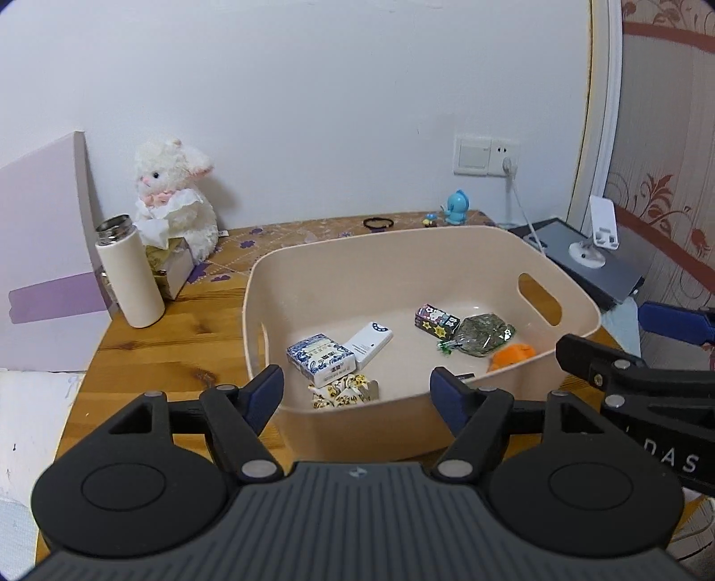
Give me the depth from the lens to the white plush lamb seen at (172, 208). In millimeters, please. 476
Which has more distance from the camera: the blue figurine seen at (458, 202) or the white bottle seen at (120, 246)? blue figurine
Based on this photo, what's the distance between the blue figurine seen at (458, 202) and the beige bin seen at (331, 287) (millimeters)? 394
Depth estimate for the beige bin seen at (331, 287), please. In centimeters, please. 37.5
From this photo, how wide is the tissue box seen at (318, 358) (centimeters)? 5.2
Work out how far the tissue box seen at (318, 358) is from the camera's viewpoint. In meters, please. 0.325
